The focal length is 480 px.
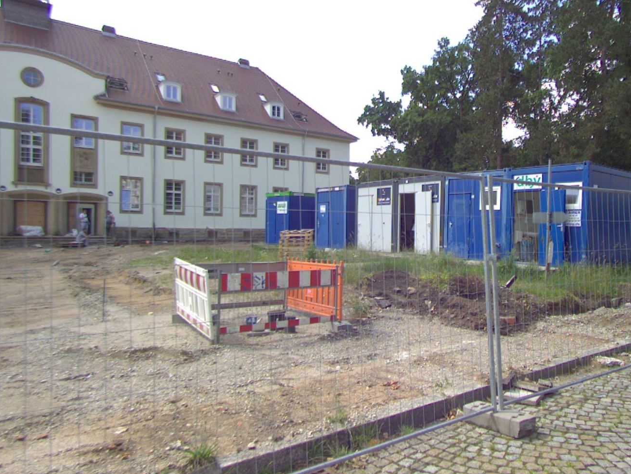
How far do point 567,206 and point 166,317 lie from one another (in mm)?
9982

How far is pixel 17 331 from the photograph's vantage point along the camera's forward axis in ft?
28.3

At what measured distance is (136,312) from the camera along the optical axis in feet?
35.2

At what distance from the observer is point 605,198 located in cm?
1200

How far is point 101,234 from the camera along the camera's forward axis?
34.8 meters

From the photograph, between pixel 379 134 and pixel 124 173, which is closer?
pixel 124 173

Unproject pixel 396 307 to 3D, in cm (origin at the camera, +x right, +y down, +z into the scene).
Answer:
(162, 134, 940)

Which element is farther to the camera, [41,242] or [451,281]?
[41,242]

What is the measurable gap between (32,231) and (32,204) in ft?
7.74

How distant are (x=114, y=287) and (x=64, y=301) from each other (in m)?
3.36

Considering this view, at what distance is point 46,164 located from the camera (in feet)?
108

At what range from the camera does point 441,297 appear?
923cm

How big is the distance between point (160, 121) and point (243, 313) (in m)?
30.3

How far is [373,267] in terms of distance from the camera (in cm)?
1232

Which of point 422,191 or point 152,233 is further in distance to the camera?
point 152,233

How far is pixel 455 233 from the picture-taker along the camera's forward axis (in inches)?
602

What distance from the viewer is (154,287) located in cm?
1398

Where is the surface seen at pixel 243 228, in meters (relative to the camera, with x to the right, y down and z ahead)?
(-5.78, -0.71, 40.16)

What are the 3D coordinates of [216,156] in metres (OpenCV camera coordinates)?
(-7.73, -6.17, 39.07)

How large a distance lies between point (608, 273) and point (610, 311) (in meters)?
3.47

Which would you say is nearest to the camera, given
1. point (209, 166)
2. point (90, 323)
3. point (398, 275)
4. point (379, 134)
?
point (90, 323)

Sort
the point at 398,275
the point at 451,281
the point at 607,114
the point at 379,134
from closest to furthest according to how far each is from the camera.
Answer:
the point at 451,281
the point at 398,275
the point at 607,114
the point at 379,134

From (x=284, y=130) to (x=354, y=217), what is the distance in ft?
74.7
